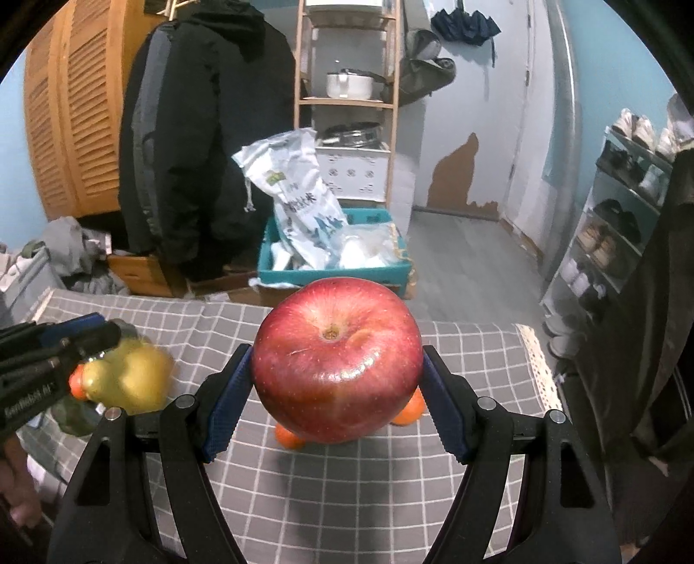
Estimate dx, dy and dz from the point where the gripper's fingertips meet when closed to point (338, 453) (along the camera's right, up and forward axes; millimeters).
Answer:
(3, -183, 160)

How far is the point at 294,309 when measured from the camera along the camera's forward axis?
0.105 meters

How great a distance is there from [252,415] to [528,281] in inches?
55.45

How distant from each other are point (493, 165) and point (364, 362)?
72.95 inches

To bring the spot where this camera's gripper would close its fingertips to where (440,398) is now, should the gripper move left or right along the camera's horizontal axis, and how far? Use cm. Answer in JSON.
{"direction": "right", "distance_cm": 3.5}

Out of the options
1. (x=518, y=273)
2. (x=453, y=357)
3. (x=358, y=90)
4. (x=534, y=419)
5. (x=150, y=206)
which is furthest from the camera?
(x=518, y=273)

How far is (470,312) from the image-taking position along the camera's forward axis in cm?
98.0

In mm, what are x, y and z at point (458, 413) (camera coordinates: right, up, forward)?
(37, -40, 67)

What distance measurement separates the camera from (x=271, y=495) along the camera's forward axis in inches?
9.22

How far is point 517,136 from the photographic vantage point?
1.249 m

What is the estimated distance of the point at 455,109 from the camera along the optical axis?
4.017ft

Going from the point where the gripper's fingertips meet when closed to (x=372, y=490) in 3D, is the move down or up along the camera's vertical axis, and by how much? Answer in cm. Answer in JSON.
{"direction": "down", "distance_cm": 21.5}

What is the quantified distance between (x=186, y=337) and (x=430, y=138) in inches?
62.32

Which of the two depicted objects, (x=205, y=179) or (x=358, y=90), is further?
(x=358, y=90)

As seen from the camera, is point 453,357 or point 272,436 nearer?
point 272,436

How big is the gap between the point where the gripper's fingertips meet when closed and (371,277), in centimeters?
47.8

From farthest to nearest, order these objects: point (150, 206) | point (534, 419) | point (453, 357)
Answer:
point (150, 206)
point (453, 357)
point (534, 419)

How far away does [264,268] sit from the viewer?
0.609m

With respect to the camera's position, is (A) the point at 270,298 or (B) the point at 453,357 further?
(A) the point at 270,298

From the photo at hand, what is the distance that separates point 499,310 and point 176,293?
4.395 ft

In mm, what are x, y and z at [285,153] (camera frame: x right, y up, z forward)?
(-122, 307, 587)

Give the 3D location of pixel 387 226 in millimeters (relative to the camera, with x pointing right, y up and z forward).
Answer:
(113, 117, 563)

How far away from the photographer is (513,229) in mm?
1511

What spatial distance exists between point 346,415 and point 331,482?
0.868 ft

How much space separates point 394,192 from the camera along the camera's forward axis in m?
1.130

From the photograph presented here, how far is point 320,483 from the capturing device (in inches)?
10.02

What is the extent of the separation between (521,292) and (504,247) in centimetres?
41.5
